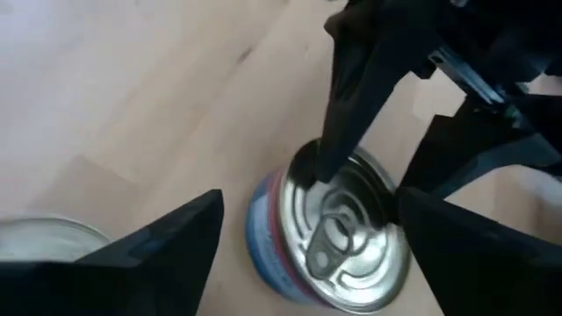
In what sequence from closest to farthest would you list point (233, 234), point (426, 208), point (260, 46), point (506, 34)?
point (426, 208) → point (506, 34) → point (233, 234) → point (260, 46)

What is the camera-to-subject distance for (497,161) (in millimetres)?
157

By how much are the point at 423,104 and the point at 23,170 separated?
29.0 centimetres

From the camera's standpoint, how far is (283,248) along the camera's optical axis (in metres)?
0.136

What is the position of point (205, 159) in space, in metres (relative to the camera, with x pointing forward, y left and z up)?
(0.182, 0.047, 0.000)

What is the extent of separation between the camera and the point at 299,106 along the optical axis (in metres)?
0.215

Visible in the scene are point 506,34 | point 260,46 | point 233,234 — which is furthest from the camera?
point 260,46

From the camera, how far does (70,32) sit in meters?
0.186

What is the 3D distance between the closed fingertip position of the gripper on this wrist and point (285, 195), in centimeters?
3.3

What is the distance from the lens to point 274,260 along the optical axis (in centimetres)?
14.5

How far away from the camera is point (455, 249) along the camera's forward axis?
0.246ft

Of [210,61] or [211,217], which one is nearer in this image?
[211,217]

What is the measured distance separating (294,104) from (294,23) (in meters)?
0.081

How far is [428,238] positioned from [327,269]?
0.061 m

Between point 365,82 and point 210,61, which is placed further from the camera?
point 210,61

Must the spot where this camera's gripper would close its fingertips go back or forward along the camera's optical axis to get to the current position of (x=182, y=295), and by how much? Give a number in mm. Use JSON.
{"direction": "back", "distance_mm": 34}

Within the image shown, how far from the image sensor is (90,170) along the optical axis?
0.527 feet

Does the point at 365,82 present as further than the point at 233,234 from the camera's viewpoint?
No

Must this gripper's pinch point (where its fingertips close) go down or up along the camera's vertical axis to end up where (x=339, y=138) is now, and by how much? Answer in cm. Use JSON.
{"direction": "up", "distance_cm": 2.9}

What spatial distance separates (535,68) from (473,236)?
0.380 ft

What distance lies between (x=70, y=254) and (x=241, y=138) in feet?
0.374

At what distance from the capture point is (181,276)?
0.075 m

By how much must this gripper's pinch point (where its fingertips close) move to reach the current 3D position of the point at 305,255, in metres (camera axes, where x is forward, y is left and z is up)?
(0.025, -0.001, -0.027)

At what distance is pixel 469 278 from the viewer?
0.071 m

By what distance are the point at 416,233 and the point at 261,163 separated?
115mm

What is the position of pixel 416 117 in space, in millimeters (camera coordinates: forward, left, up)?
(246, -118, 36)

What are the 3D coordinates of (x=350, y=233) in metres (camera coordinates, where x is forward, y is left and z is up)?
(0.148, -0.037, -0.038)
